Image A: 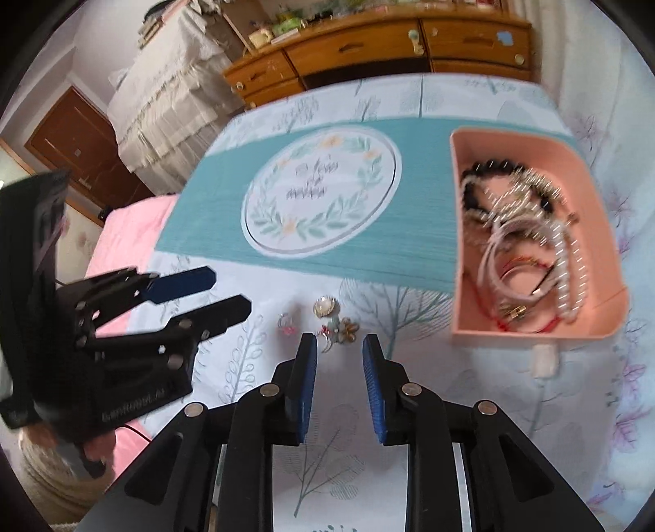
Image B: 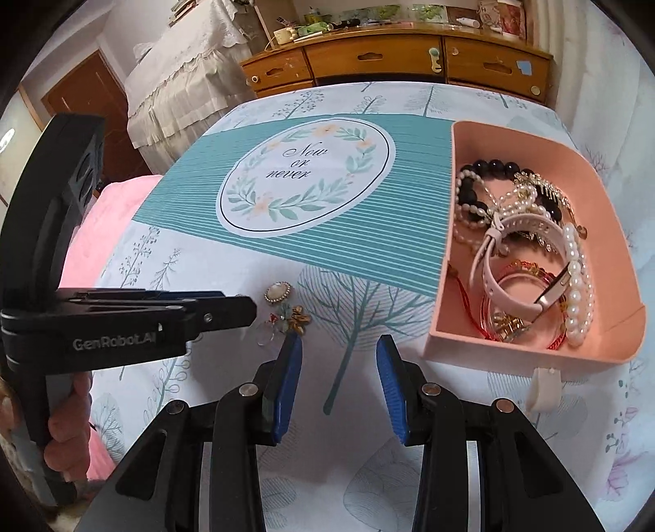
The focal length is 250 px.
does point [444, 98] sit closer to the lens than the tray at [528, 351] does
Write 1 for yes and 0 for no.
0

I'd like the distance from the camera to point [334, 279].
17cm

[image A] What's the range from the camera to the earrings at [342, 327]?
20cm

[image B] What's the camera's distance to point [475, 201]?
15cm

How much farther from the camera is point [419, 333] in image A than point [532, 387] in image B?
8cm

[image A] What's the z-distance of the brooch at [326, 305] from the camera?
20cm

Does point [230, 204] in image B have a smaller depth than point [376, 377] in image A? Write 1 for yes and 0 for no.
0

